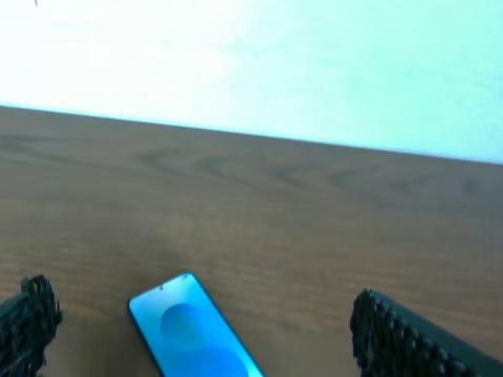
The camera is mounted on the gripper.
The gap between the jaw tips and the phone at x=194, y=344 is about 24 cm.
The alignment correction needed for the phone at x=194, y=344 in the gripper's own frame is 1 cm to the left and 19 cm down.
